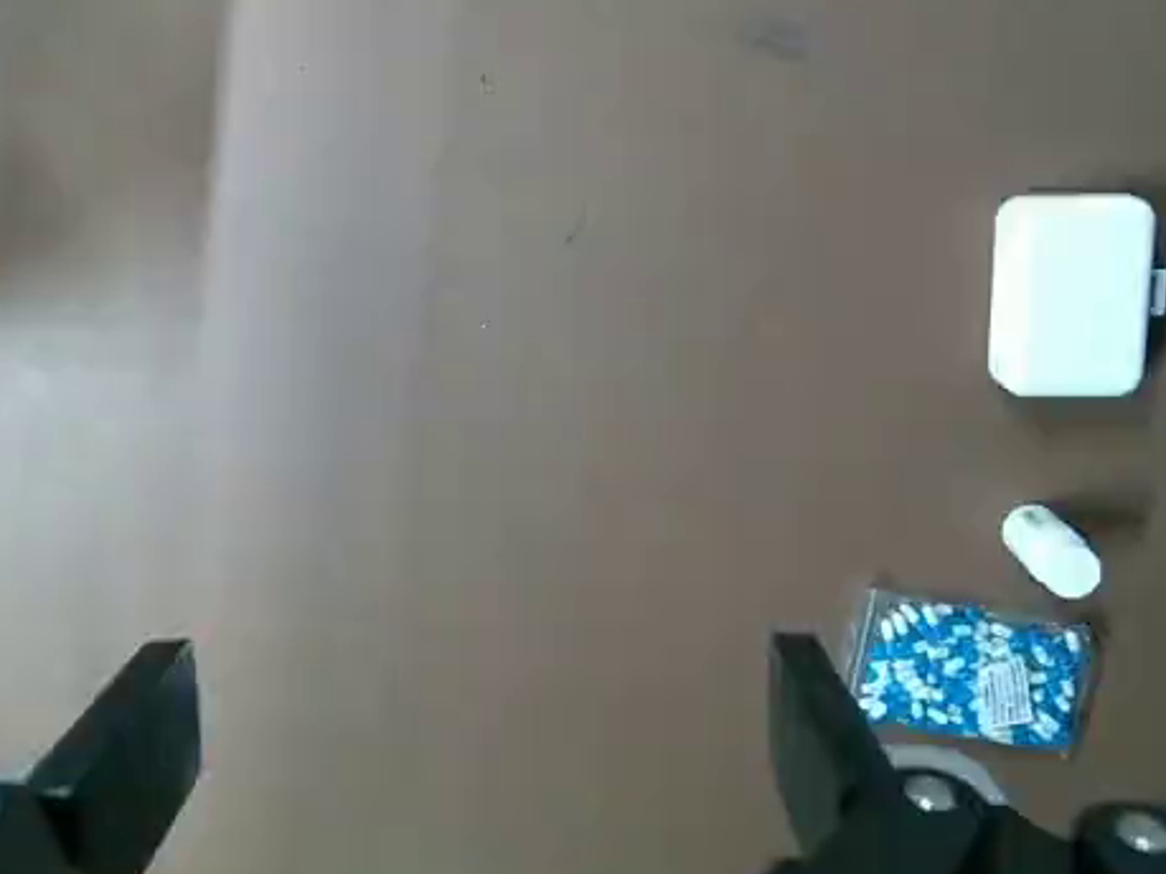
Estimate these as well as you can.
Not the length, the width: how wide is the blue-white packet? 8.5 cm
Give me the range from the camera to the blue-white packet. 57.9 cm
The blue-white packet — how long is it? 14.3 cm
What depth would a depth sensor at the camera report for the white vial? 53.2 cm
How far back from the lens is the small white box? 51.7 cm
